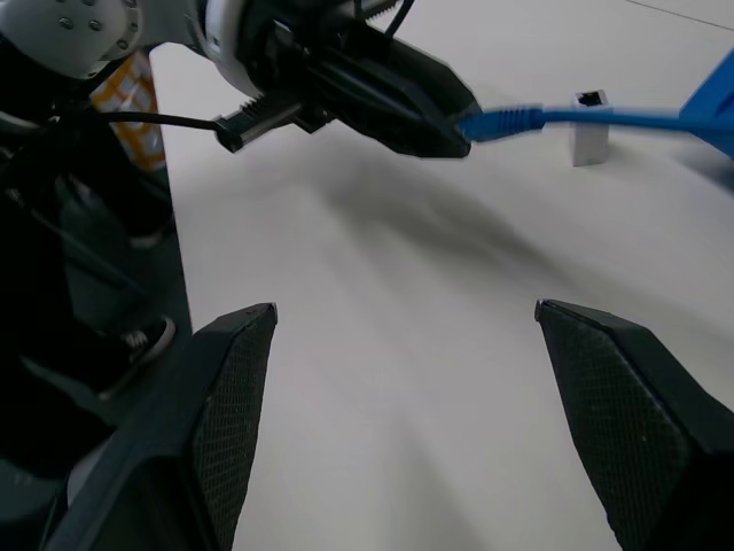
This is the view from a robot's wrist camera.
Operator: Which has the lower depth value, pixel x=485, y=279 or pixel x=554, y=354?
Robot: pixel x=554, y=354
Operator: Which has the lower depth value, pixel x=208, y=333 or pixel x=557, y=269?
Robot: pixel x=208, y=333
Operator: For this image, is pixel x=526, y=245 less than 13 cm away from the camera?
Robot: no
Operator: distance from camera to pixel x=474, y=230? (in cm) Leave out the unit.
Robot: 24.8
Operator: the camera and pixel x=77, y=23 less than 40 cm apart?
Robot: yes
